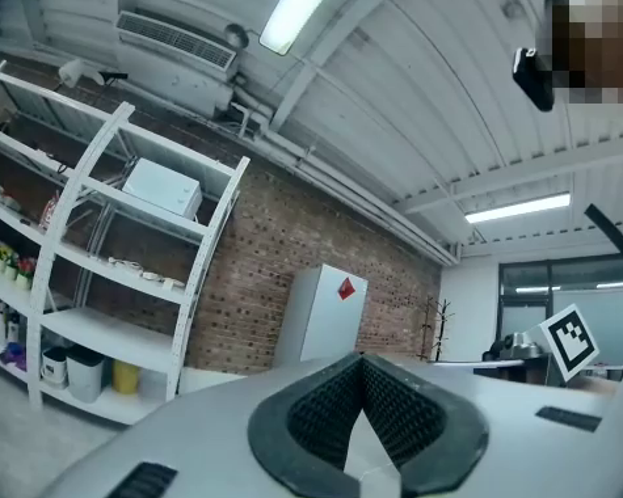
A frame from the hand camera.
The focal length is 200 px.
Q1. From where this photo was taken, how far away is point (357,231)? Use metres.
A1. Its depth is about 2.635 metres.

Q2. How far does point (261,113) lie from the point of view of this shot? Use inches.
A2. 68.0 inches, roughly.

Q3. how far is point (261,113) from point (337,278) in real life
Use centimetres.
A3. It's about 170.6 centimetres.

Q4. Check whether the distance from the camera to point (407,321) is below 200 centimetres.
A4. no

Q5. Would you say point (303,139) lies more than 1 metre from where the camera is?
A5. yes

